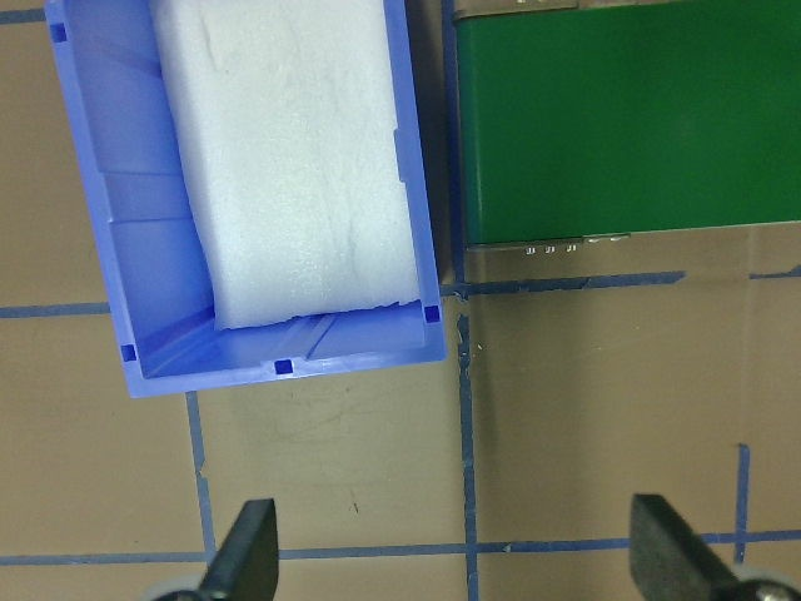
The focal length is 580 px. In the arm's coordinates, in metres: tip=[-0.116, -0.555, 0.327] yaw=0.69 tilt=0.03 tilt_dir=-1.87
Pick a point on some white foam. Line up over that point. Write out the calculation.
White foam: pixel (279, 84)
Going straight down, the gripper lands at: (435, 355)
Offset right in the image ≈ -0.110 m
Offset up in the image ≈ 0.184 m
Image right, in the arm's axes = (cos(yaw), sin(yaw)) = (cos(0.69), sin(0.69)) = (0.771, 0.637)
Image up, in the arm's axes = (-sin(yaw), cos(yaw)) = (-0.637, 0.771)
Move = offset right × image right + offset up × image up = -0.110 × (0.771, 0.637) + 0.184 × (-0.637, 0.771) = (-0.202, 0.072) m
New position = tip + move = (-0.116, -0.555) + (-0.202, 0.072) = (-0.318, -0.483) m
Distance to move = √((-0.202)² + 0.072²) = 0.214 m
Lined up to begin with (within 0.02 m)? 0.214 ≥ 0.02, so no
